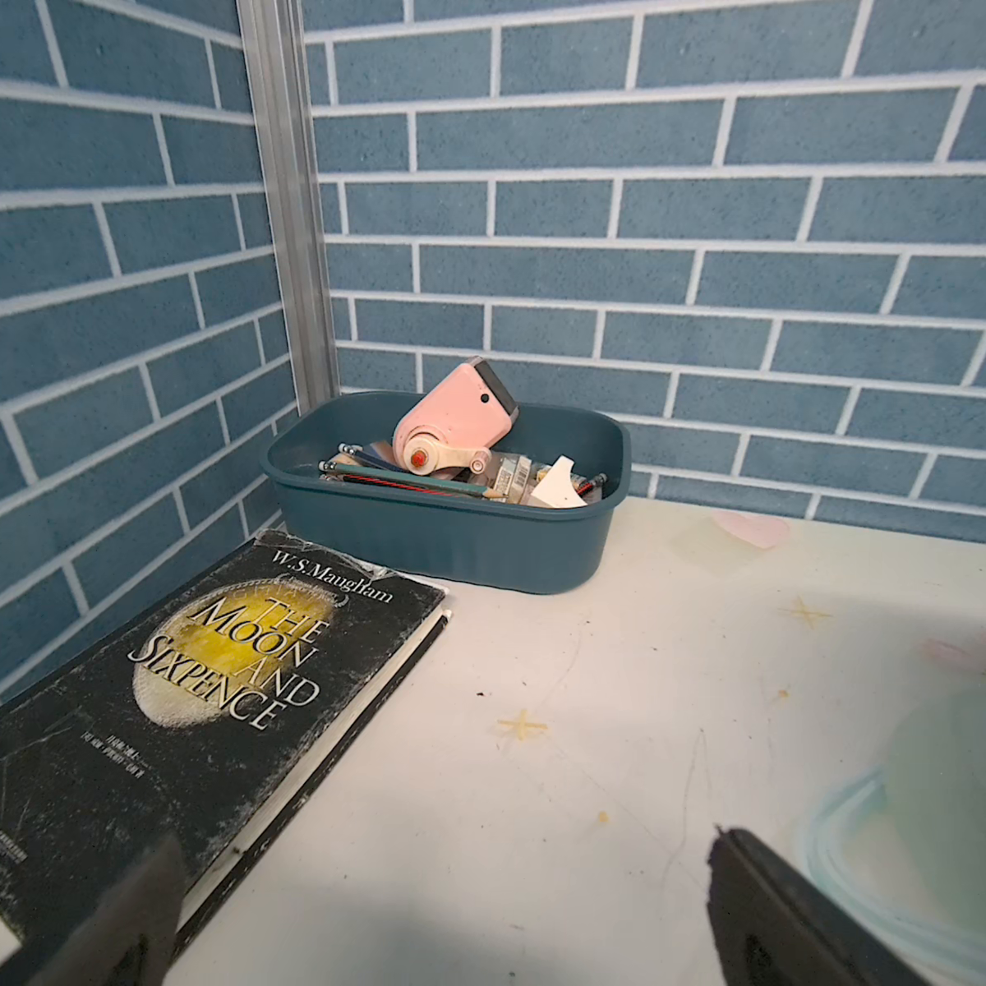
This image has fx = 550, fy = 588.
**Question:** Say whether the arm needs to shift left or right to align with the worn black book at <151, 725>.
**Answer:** left

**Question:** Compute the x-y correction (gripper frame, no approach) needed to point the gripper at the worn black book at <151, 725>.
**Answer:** left by 13.2 cm; down by 9.8 cm

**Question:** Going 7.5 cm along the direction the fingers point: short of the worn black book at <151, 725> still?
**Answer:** yes

